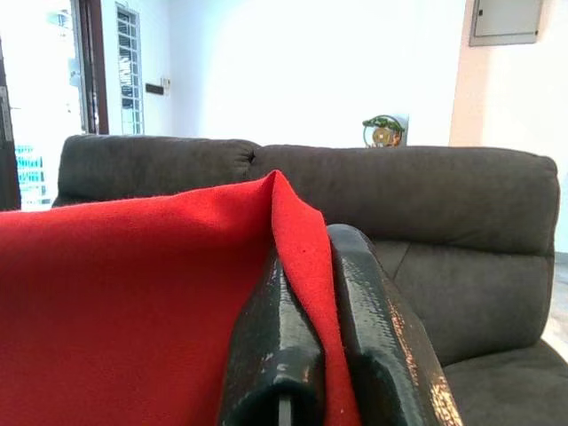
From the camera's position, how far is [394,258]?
31.15 inches

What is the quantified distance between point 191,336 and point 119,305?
0.067 ft

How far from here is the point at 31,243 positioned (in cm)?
9.4

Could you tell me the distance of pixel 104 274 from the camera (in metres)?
0.09

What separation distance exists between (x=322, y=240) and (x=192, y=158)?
917 mm

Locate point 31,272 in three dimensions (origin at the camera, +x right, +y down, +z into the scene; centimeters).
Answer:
(-6.8, 1.8, 9.7)

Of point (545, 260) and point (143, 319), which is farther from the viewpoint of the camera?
point (545, 260)

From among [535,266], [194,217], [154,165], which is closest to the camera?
[194,217]

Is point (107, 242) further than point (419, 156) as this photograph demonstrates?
No

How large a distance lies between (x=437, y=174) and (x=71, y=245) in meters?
0.78

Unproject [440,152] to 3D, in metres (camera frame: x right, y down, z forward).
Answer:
(0.346, -0.121, 0.793)

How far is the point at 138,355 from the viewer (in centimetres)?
9.2

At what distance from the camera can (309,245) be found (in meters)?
0.07

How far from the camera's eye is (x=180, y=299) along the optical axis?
3.54 inches

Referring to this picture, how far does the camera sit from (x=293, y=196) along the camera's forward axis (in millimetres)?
87

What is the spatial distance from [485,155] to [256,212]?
81.8 cm

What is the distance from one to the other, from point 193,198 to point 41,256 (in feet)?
0.15

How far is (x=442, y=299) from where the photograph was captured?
2.393 feet

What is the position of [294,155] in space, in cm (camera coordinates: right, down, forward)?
(2.5, -12.6, 87.9)

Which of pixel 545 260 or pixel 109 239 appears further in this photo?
pixel 545 260

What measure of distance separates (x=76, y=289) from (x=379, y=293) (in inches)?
3.08

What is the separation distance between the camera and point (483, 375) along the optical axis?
655 millimetres

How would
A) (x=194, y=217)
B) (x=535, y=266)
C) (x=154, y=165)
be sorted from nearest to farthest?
(x=194, y=217)
(x=535, y=266)
(x=154, y=165)
